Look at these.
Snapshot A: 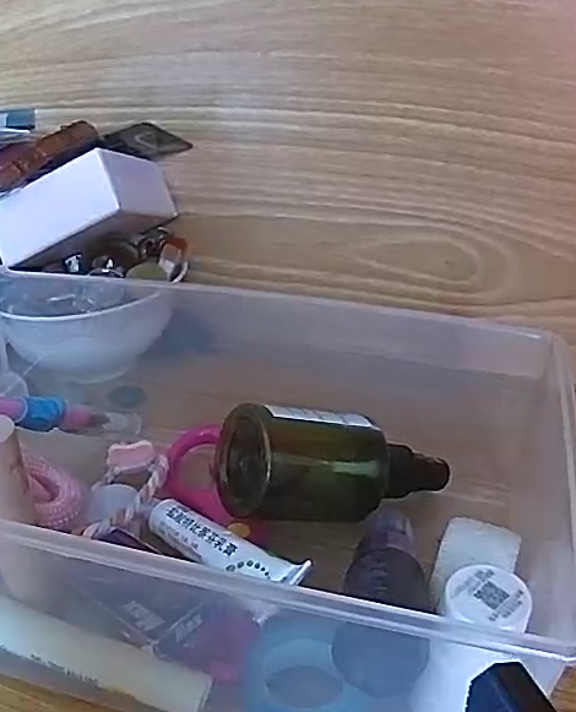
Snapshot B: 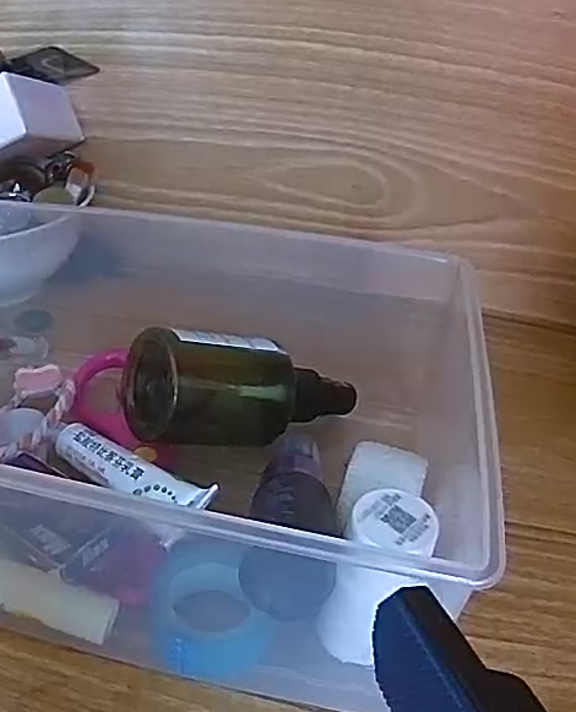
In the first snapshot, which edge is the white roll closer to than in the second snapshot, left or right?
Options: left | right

right

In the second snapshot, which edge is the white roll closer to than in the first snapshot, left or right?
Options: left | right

left

